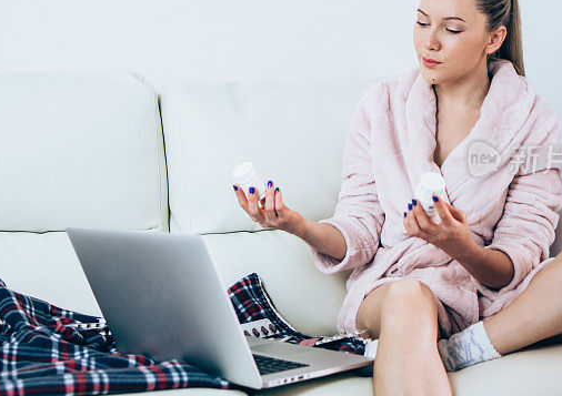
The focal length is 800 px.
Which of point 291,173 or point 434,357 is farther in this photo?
point 291,173

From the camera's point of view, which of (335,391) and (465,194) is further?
(465,194)

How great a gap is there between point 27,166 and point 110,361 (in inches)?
21.9

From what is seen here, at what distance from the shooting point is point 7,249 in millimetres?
1457

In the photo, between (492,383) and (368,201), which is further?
(368,201)

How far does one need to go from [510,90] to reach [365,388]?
27.0 inches

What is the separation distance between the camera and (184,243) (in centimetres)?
95

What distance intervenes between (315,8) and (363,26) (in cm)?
13

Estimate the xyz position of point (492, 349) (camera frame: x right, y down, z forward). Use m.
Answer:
(0.31, 0.22, 1.19)

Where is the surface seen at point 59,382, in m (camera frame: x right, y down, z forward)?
(-0.27, 0.22, 0.98)

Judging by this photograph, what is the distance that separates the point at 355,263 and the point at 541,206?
1.12 feet

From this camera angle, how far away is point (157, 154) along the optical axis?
5.27ft

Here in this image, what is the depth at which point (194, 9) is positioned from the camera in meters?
1.87

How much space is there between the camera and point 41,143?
149 cm

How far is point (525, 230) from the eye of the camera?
54.8 inches

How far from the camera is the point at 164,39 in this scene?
1859mm

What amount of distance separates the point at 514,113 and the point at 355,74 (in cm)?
62

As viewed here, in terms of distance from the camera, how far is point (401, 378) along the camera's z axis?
1.05 m

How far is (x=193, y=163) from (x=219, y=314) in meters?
0.66

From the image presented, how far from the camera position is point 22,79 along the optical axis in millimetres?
1555

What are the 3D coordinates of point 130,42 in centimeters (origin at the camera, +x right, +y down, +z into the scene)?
(-35, -36, 184)
